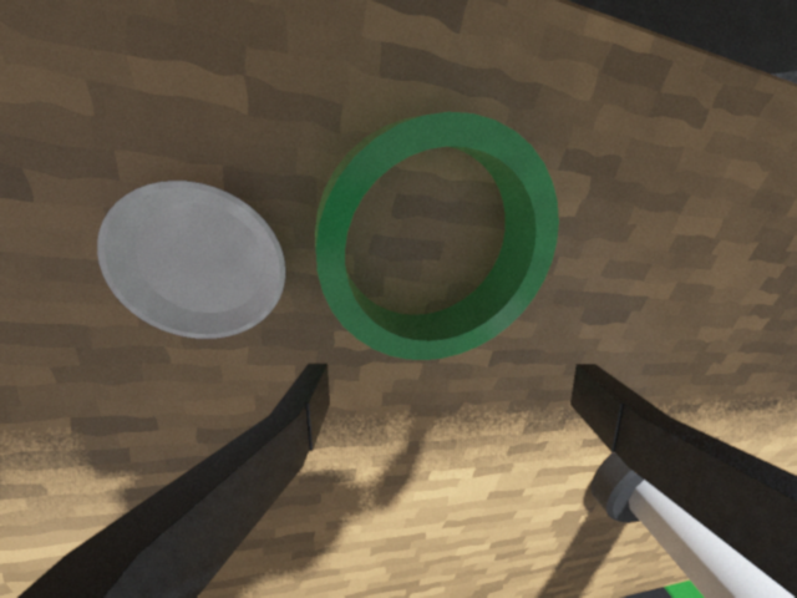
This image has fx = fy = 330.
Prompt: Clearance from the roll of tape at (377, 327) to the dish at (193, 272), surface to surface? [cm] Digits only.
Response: 1.2

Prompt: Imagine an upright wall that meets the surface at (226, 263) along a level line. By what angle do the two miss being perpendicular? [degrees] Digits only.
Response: 0

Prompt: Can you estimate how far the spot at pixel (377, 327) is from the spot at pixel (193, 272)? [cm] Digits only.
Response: 7.5

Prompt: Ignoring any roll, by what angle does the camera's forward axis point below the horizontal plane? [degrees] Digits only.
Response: 61

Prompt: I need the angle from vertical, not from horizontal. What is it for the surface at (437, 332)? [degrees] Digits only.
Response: 0

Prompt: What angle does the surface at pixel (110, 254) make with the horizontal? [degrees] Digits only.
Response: 57

